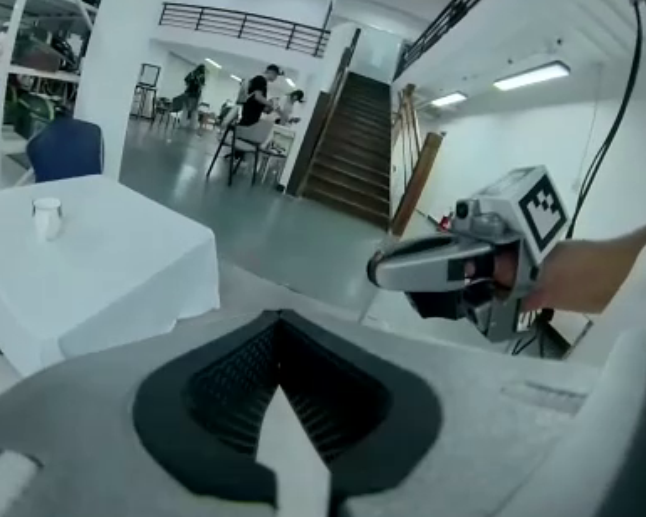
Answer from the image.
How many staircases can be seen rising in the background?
One
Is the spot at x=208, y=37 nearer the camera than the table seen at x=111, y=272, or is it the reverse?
It looks like the table seen at x=111, y=272 is nearer.
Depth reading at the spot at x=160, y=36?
I'd say 4.38 metres.
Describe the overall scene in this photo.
The view looks past a dark gripper into a bright indoor space with white walls, a staircase and railings on an upper level. A table with a white cover stands on the left, and a hand holds a gripper-like device with a black-and-white marker on the right. A few people are in the background.
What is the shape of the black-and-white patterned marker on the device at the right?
Square
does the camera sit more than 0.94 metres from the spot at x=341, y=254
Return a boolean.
True
